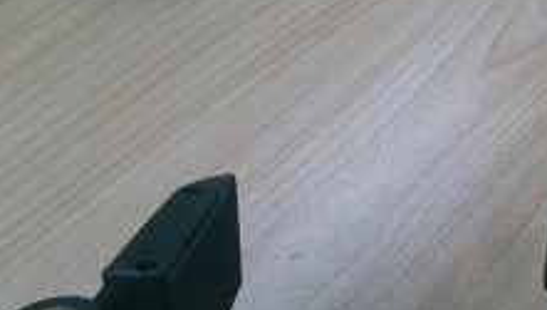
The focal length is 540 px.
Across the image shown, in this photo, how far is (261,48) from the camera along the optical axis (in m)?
0.18

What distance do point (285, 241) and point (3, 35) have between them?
13.3cm

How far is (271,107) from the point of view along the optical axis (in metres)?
0.16

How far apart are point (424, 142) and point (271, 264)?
2.12 inches

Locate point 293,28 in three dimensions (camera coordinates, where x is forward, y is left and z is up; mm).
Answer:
(182, -7, 42)

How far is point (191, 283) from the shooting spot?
7.6 cm

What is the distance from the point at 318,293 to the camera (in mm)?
126

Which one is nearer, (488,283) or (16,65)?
(488,283)

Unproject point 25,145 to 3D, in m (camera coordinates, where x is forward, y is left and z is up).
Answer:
(0.169, 0.072, 0.003)

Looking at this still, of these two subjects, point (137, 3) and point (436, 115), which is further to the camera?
point (137, 3)

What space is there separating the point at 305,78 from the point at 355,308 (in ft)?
0.25

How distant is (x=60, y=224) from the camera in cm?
15.0

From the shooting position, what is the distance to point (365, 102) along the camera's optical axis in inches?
6.22

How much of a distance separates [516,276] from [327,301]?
45 millimetres

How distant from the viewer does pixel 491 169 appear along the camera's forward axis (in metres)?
0.14

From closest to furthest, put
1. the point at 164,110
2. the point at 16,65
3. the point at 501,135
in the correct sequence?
the point at 501,135
the point at 164,110
the point at 16,65

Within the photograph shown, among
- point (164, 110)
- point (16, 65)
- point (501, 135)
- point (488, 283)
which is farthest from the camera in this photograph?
point (16, 65)

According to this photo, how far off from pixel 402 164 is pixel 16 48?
0.14m

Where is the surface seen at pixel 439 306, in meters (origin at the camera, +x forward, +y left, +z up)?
(0.119, -0.038, -0.035)

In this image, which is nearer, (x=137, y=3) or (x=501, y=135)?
(x=501, y=135)

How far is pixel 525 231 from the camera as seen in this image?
0.12 meters

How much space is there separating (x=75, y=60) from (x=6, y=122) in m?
0.03

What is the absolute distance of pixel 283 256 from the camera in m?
0.13
